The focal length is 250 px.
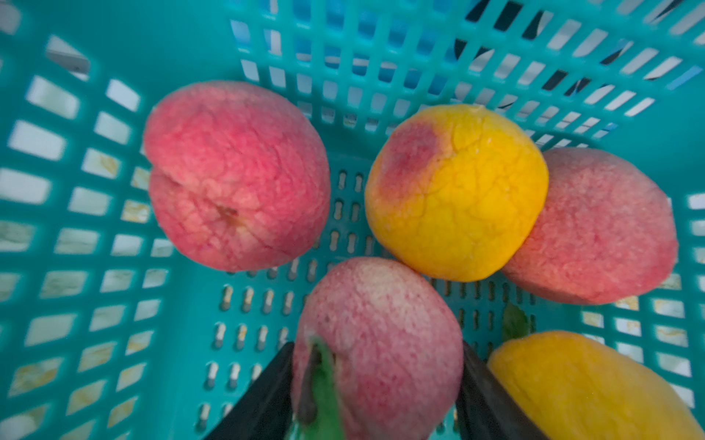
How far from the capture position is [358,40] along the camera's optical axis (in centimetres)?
8.9

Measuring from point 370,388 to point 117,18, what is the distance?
0.12 metres

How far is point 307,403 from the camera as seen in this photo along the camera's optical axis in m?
0.07

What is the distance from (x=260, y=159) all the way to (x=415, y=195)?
0.164 feet

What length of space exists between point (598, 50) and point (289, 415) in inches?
6.23

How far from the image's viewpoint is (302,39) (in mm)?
92

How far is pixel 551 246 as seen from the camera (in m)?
0.10

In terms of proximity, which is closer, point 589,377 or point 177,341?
point 589,377

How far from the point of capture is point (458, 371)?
0.08 metres

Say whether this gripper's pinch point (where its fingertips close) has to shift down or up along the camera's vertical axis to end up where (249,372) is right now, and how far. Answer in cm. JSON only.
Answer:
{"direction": "down", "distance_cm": 1.8}

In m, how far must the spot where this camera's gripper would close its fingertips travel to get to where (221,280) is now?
0.08

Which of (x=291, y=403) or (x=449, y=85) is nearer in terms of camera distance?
(x=291, y=403)

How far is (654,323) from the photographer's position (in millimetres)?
117

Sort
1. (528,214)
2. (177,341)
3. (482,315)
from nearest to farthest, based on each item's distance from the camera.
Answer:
(528,214), (177,341), (482,315)

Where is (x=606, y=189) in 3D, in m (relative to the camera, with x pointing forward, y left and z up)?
(0.092, -0.089, 0.009)

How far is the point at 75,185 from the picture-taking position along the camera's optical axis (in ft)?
0.26

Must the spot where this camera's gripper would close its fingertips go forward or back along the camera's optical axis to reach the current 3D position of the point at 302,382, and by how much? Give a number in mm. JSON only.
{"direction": "back", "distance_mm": 26}

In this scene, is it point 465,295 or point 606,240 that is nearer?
point 606,240

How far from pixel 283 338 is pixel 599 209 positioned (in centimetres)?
14.2

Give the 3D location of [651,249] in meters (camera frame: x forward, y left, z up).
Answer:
(0.089, -0.103, -0.012)

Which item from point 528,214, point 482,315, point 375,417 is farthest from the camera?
point 482,315

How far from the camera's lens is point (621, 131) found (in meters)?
0.12

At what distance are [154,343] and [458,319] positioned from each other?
0.15 m

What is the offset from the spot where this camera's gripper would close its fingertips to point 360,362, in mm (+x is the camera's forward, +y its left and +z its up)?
(-29, 2, 14)

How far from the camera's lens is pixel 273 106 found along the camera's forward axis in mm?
80

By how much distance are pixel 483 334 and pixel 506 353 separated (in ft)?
0.11

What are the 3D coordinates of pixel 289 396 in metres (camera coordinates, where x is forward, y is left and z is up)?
(0.079, 0.025, -0.055)
